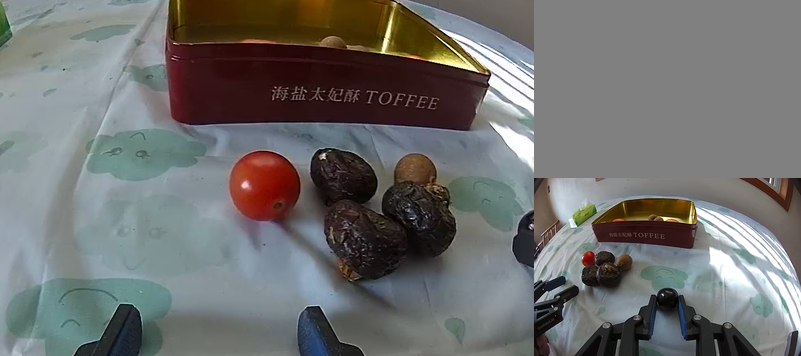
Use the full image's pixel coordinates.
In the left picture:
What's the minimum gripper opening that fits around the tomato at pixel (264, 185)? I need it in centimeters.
3.1 centimeters
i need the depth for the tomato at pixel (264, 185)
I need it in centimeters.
14.0 centimeters
